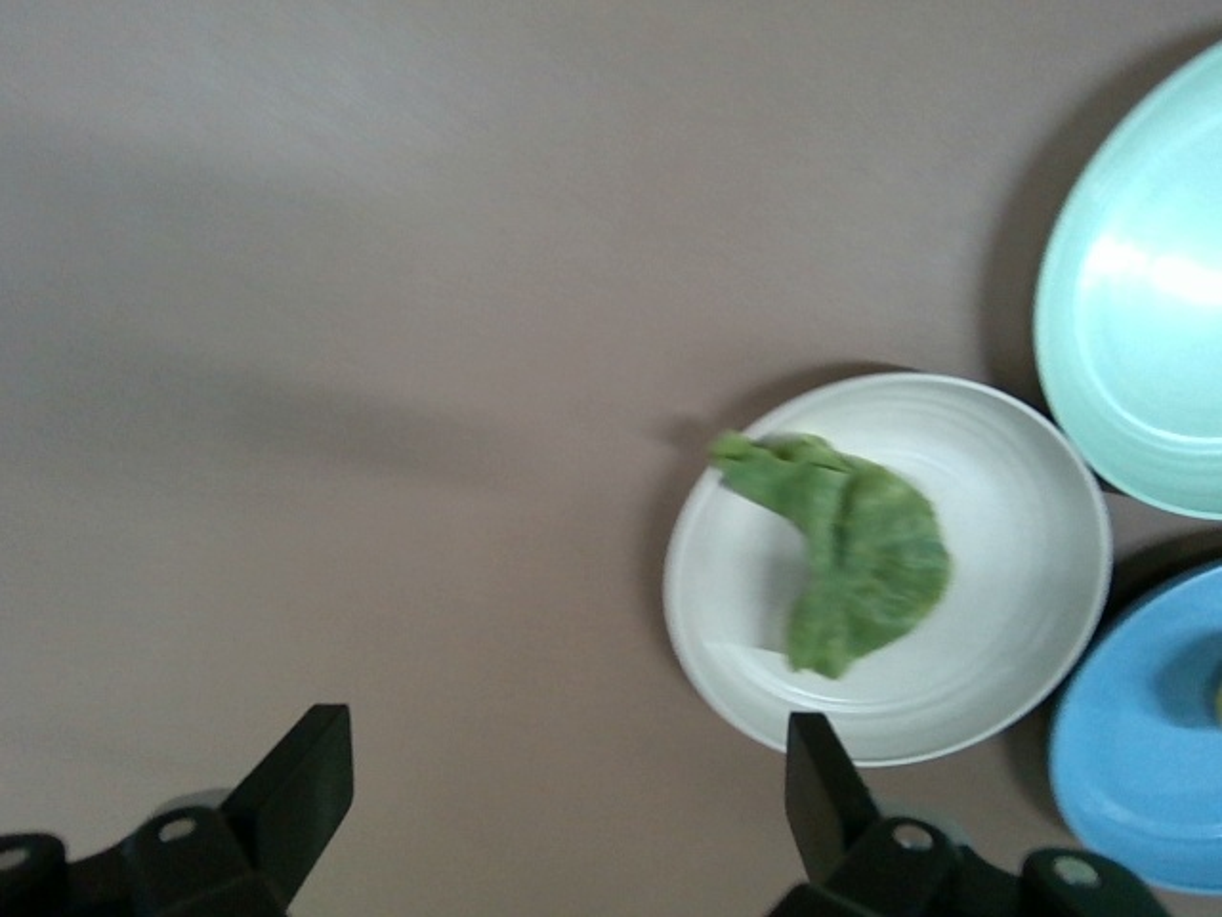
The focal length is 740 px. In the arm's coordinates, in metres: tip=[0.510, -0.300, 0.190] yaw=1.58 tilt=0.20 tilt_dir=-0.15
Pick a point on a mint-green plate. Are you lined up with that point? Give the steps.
Mint-green plate: pixel (1131, 276)
Where the gripper would land: (607, 485)
Error right in the picture ≈ 0.219 m
Error up in the picture ≈ 0.093 m
Picture right, in the arm's axes = (cos(yaw), sin(yaw)) = (cos(1.58), sin(1.58)) = (-0.009, 1.000)
Picture up, in the arm's axes = (-sin(yaw), cos(yaw)) = (-1.000, -0.009)
Move = error right * picture right + error up * picture up = 0.219 * (-0.009, 1.000) + 0.093 * (-1.000, -0.009) = (-0.095, 0.218) m
Goal = tip + move = (0.510, -0.300) + (-0.095, 0.218) = (0.415, -0.082) m
Length of the move = sqrt((-0.095)^2 + 0.218^2) = 0.238 m
Lined up (within 0.02 m)? 0.238 >= 0.02, so no
